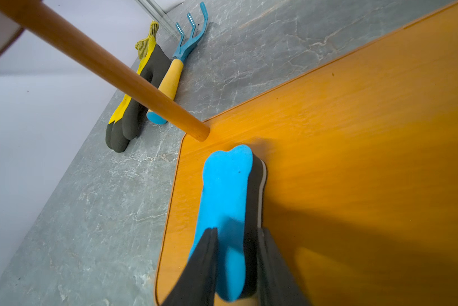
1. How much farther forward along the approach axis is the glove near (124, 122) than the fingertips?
roughly 18.5 cm
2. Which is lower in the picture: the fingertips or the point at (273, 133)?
the fingertips
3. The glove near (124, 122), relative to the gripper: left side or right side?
left
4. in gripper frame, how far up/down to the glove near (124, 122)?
down by 2.1 cm
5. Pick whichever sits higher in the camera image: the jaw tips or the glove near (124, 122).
the glove near (124, 122)
